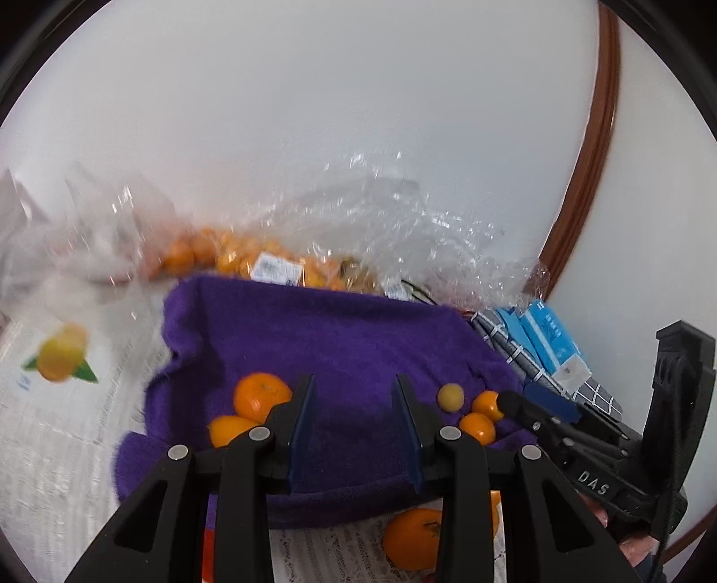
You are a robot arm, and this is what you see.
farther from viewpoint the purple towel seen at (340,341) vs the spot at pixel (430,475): The purple towel seen at (340,341).
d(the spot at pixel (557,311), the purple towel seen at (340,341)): 633 millimetres.
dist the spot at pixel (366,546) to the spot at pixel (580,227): 781 millimetres.
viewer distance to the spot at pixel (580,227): 509 millimetres.
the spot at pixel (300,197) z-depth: 366 millimetres.
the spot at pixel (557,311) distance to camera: 588 millimetres.
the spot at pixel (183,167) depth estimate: 295 millimetres.
